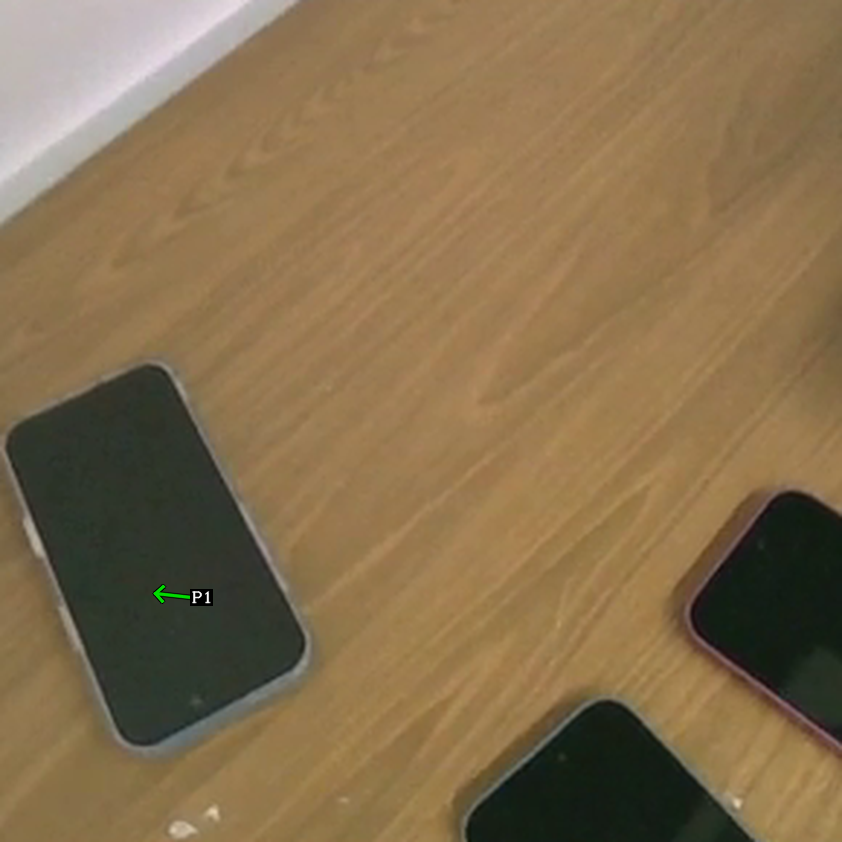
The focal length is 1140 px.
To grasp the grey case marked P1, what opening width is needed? Around 7.3 centimetres
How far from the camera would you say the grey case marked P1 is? Around 40.5 centimetres
